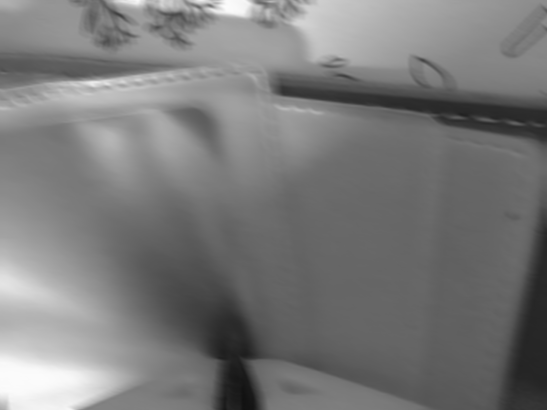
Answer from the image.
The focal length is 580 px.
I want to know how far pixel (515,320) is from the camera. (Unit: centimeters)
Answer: 7.4 cm from the camera.
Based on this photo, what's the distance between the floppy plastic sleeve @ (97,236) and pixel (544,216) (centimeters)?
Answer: Approximately 5.8 cm.
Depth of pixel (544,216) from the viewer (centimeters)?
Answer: About 6.8 cm from the camera.
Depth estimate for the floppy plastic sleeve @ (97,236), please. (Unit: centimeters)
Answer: About 8.3 cm from the camera.
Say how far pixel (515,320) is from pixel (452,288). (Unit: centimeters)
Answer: Straight line: 0.8 cm.
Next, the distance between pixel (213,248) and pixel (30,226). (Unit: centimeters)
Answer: roughly 2.8 cm
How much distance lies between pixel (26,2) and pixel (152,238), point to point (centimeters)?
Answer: It comes to 4.2 cm.
